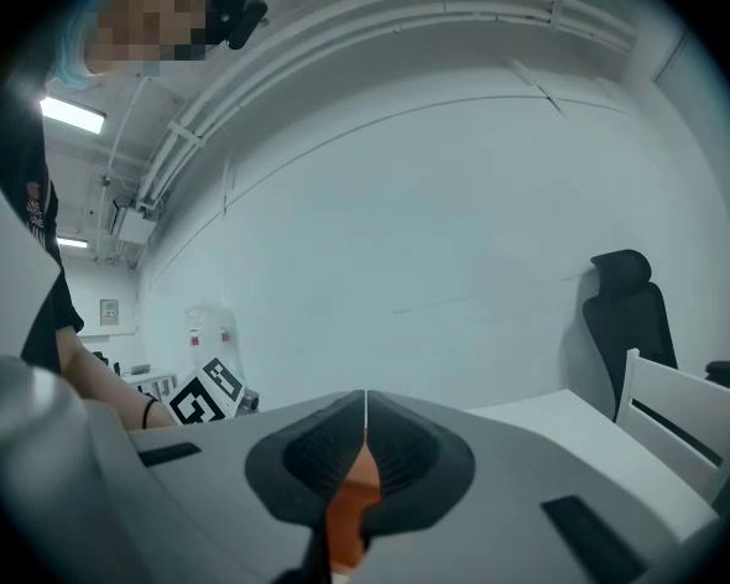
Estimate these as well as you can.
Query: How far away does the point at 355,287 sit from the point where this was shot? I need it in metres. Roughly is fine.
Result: 0.84 metres, roughly.
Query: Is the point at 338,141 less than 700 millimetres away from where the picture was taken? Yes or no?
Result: No.
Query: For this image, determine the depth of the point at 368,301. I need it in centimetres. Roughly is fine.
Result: The depth is 81 centimetres.
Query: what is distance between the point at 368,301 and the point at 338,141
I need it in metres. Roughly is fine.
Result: It's about 0.95 metres.
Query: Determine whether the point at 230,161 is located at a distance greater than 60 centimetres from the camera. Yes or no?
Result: Yes.
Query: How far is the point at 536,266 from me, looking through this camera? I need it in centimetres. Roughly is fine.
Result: Roughly 58 centimetres from the viewpoint.
